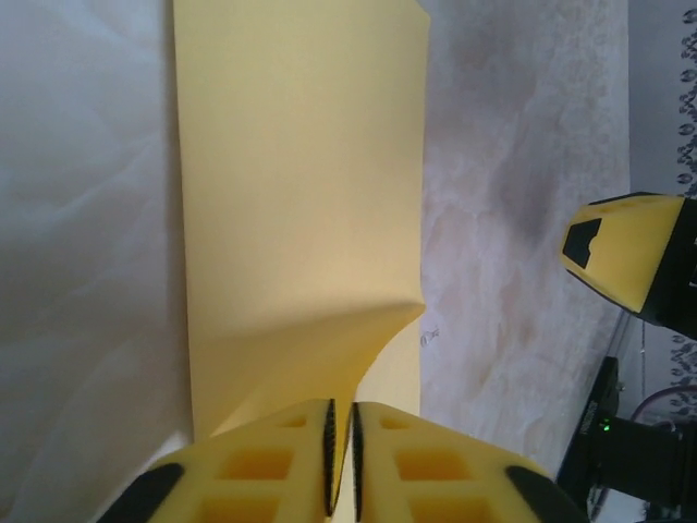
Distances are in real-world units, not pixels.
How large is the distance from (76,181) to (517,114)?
0.218 meters

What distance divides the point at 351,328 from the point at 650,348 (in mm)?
682

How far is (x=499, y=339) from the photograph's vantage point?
0.753ft

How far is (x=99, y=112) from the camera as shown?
8.0cm

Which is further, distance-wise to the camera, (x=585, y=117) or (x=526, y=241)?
(x=585, y=117)

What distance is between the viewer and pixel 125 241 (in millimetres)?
85

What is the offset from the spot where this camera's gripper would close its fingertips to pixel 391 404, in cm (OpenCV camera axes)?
(1.8, 1.7, 6.4)

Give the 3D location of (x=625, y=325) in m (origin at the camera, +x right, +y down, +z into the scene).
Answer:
(0.343, 0.072, 0.511)

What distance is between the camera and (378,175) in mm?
143

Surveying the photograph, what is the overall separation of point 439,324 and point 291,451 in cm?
12.2

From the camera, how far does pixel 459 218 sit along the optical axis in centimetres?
18.7

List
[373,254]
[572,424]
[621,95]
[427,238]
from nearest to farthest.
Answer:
[373,254], [427,238], [572,424], [621,95]

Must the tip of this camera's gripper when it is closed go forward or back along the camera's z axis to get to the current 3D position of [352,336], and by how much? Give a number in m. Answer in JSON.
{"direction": "forward", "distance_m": 0.043}

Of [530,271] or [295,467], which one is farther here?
[530,271]

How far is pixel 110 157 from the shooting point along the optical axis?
0.269ft

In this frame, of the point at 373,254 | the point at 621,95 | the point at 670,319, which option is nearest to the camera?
the point at 373,254

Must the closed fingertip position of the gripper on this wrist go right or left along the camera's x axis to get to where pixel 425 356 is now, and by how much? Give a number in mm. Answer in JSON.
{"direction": "right", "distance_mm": 33}

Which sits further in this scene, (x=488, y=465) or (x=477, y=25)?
(x=477, y=25)

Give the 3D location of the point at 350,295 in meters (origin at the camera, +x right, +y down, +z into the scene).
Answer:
(0.003, 0.010, 0.135)

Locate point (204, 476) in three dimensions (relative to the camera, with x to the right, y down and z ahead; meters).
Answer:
(-0.020, 0.030, 0.061)

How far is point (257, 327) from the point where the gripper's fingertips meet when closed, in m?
0.033

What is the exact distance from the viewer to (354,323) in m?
0.138

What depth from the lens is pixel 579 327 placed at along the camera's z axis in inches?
14.02

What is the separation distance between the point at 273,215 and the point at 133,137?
3.8cm

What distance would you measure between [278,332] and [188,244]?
34 mm

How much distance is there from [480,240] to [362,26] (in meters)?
0.112

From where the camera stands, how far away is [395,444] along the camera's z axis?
0.071 m
